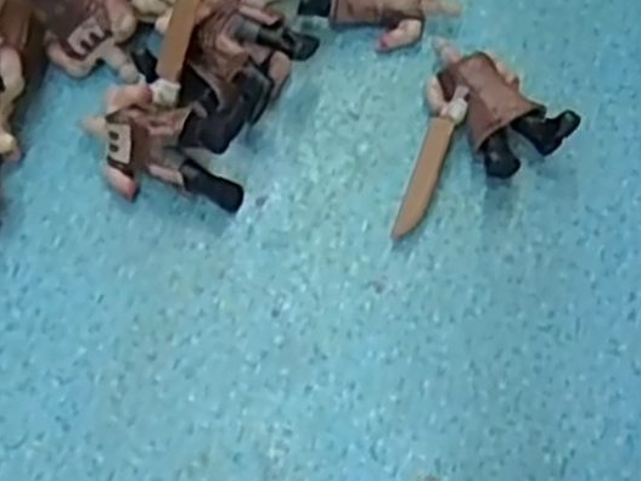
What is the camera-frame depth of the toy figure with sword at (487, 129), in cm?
34.4
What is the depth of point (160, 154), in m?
0.311
